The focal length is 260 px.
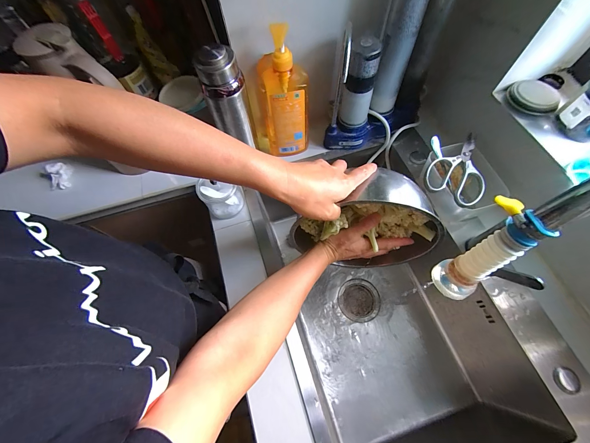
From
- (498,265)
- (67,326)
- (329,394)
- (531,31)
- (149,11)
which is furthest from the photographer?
(149,11)

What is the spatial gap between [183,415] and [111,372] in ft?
0.232

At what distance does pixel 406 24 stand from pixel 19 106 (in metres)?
0.525

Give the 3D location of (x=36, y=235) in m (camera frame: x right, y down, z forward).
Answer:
(-0.209, 0.012, 0.210)

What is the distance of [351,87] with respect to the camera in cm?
50.2

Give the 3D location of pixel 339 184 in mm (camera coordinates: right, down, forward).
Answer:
(54, -45, 315)

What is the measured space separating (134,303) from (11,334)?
98mm

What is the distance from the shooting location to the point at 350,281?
0.703 meters

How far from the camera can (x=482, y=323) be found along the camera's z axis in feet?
1.694

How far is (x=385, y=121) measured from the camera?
0.600 m

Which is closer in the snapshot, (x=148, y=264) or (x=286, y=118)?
(x=148, y=264)

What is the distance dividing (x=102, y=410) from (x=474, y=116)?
0.696 m

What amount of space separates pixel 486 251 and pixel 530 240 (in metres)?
0.037

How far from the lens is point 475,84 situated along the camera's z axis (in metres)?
0.517

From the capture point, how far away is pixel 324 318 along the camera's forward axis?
0.660 metres

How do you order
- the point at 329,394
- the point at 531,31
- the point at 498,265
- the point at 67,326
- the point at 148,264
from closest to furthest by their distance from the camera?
the point at 67,326 < the point at 498,265 < the point at 148,264 < the point at 531,31 < the point at 329,394

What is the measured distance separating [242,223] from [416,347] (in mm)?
517

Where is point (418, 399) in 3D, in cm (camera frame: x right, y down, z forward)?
(28.2, 40.4, 58.8)

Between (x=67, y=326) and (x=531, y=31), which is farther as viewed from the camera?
(x=531, y=31)

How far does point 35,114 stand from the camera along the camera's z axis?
7.42 inches

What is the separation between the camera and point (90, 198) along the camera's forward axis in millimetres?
623

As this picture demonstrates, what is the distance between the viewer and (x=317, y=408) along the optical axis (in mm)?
416
